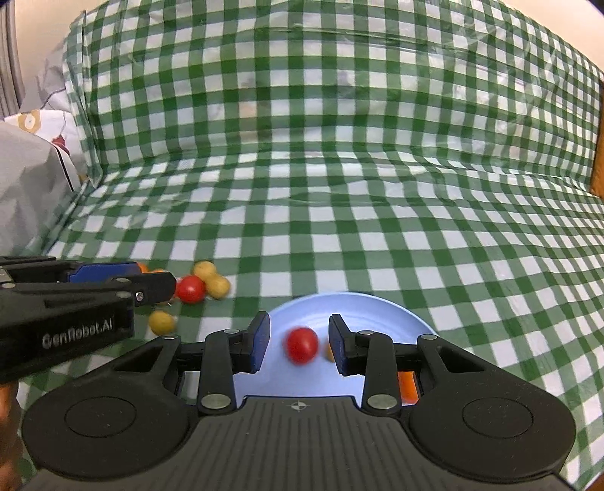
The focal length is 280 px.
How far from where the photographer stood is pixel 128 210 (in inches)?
15.51

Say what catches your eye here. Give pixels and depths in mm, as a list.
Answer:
- tomato [301,345]: 231 mm
- plate [378,308]: 262 mm

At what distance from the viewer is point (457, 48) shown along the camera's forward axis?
15.47 inches

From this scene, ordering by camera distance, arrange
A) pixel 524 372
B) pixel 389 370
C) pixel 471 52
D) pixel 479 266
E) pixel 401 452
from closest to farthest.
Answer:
pixel 401 452 < pixel 389 370 < pixel 524 372 < pixel 479 266 < pixel 471 52

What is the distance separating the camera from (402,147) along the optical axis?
0.53m

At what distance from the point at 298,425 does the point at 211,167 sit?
1.653 ft

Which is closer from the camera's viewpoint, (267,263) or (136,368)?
(136,368)

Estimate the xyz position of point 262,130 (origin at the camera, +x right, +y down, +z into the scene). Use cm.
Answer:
(-7.1, -23.3, 49.8)

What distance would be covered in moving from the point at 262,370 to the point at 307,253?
0.15 metres

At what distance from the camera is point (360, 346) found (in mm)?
98

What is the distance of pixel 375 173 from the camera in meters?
0.45

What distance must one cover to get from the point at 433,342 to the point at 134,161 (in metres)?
0.61

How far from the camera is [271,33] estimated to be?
15.27 inches

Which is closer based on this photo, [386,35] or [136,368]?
[136,368]

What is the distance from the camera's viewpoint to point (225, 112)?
475mm

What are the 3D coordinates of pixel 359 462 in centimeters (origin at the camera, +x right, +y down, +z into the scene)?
(1.1, 3.8, 4.0)

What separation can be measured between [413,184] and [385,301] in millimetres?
263

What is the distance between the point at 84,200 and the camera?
43.0 cm
